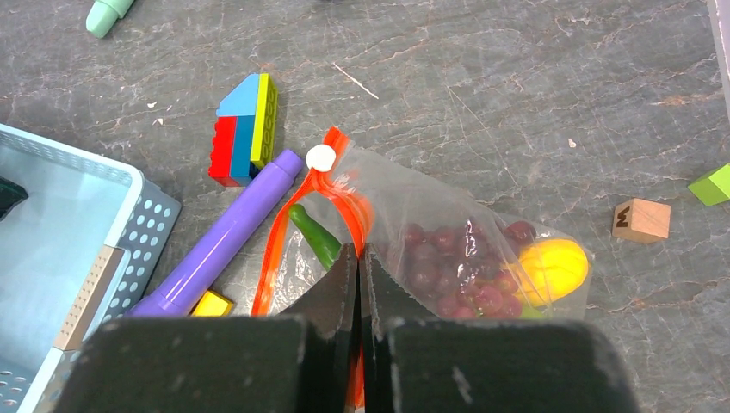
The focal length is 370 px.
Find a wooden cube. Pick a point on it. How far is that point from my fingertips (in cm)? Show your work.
Where the fingertips would meet: at (359, 249), depth ≈ 15.0 cm
Wooden cube: at (640, 220), depth ≈ 31.3 cm
Ahead = object depth − fingertip depth = 31.3 − 15.0 = 16.3 cm
Right of the fingertips ≈ 23.7 cm
Down from the fingertips ≈ -0.6 cm
Total distance = √(ahead² + right² + down²) = √(16.3² + 23.7² + (-0.6)²) = 28.8 cm
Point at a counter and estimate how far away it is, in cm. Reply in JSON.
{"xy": [534, 77], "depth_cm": 38.8}
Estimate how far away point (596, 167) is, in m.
0.358
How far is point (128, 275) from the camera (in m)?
0.312
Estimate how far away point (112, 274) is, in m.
0.286
